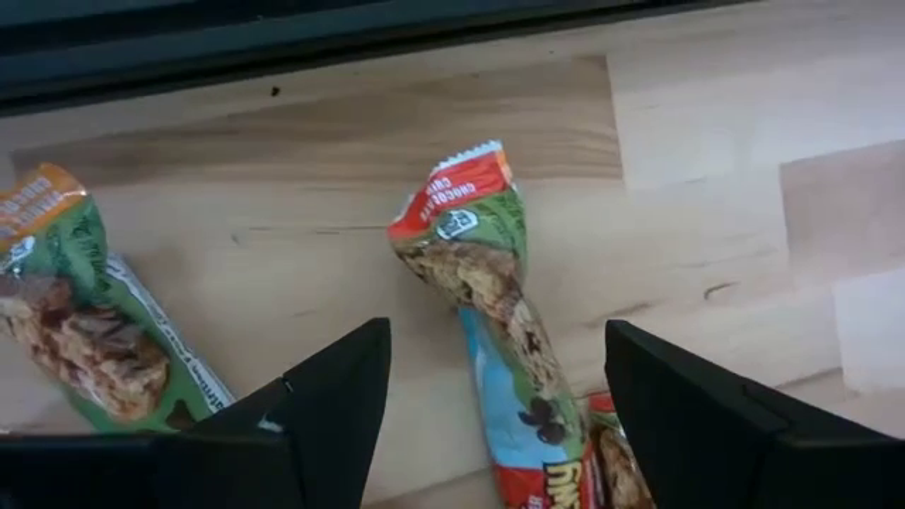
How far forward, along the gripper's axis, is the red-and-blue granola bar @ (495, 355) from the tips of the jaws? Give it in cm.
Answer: 0.8 centimetres
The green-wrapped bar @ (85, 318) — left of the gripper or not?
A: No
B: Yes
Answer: B
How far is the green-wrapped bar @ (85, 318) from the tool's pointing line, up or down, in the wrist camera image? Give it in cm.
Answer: 0.5 centimetres up
